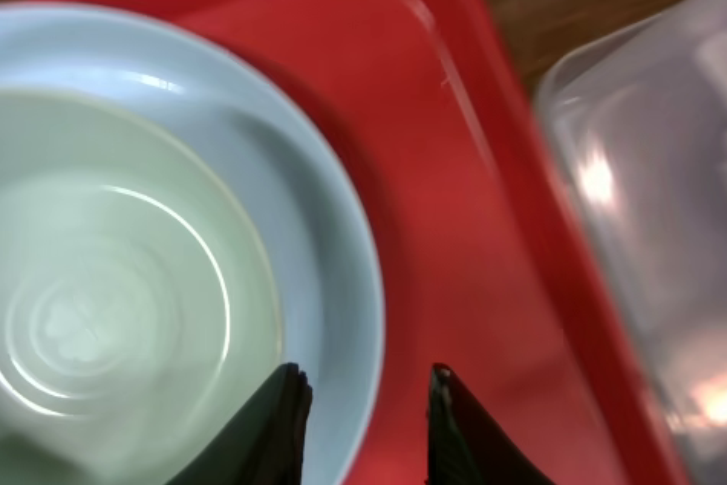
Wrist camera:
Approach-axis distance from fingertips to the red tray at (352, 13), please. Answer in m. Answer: 0.120 metres or so.
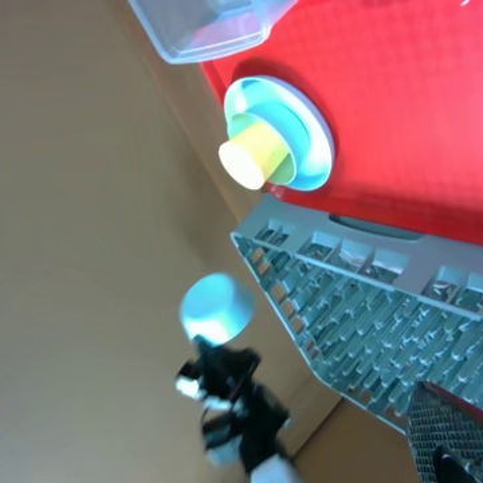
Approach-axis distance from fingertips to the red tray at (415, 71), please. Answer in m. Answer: 0.361 metres or so.
